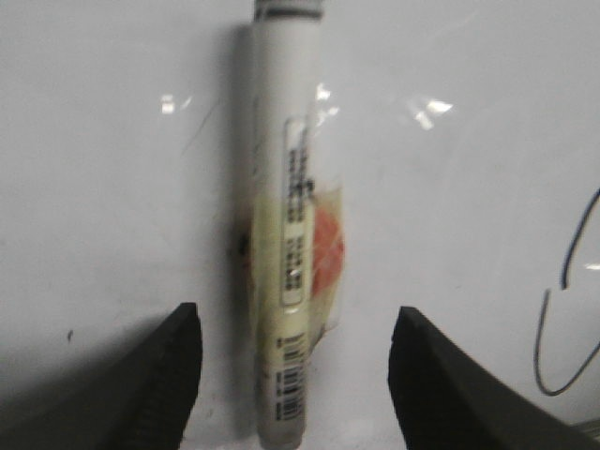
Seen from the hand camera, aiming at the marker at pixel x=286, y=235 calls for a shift up.
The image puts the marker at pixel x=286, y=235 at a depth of 11 centimeters.
